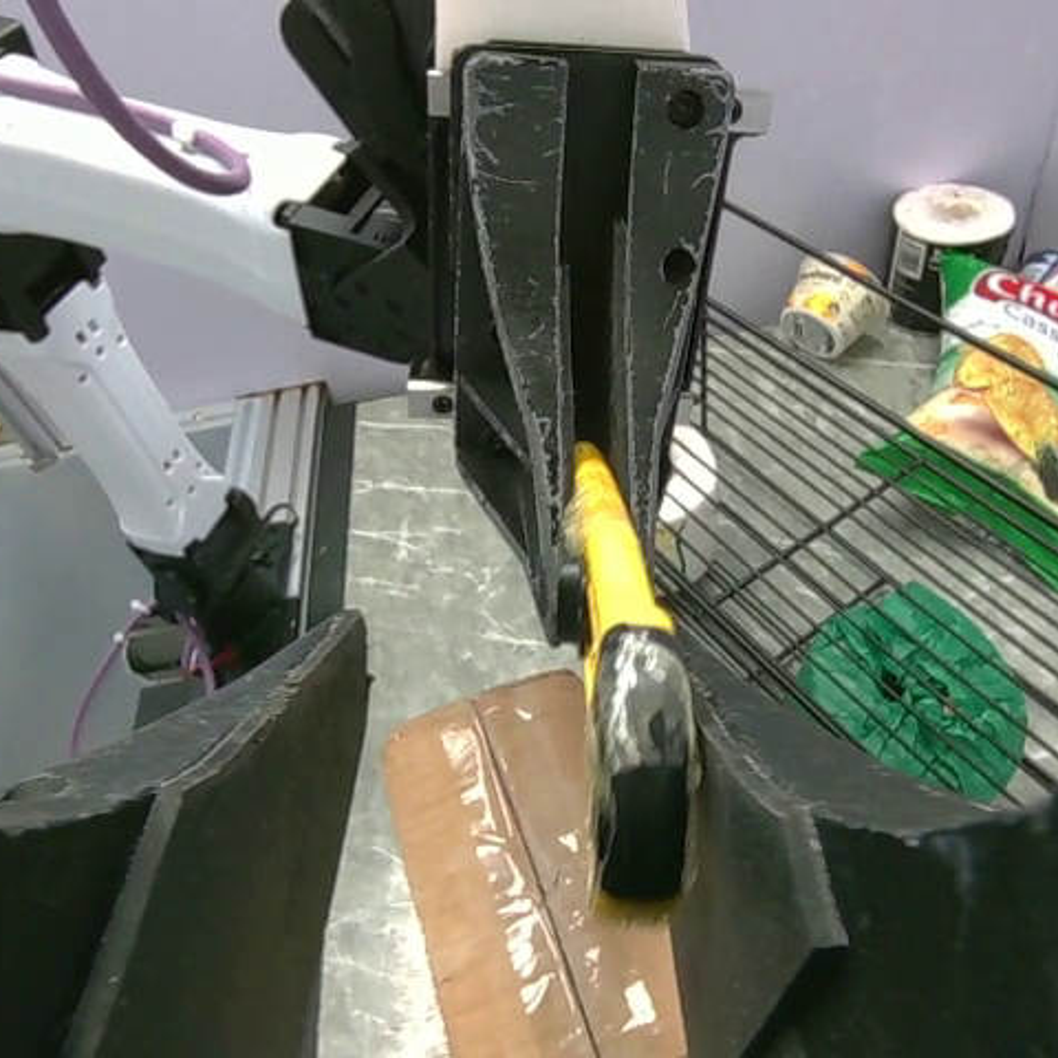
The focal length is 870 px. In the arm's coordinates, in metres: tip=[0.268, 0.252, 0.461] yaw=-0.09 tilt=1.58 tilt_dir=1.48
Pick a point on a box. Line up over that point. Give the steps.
Box: at (541, 979)
Where the gripper would land: (605, 971)
Offset right in the picture ≈ -0.024 m
Offset up in the picture ≈ -0.002 m
Picture right, in the arm's axes = (cos(yaw), sin(yaw)) = (cos(-0.09), sin(-0.09)) = (0.996, -0.090)
Picture up, in the arm's axes = (-sin(yaw), cos(yaw)) = (0.090, 0.996)
Move = offset right × picture right + offset up × picture up = -0.024 × (0.996, -0.090) + (-0.002) × (0.090, 0.996) = (-0.024, 0.000) m
Target = tip + move = (0.268, 0.252) + (-0.024, 0.000) = (0.244, 0.252) m
Length of the move = √((-0.024)² + 0.000²) = 0.024 m
Lined up already (within 0.02 m)? 0.024 ≥ 0.02, so no
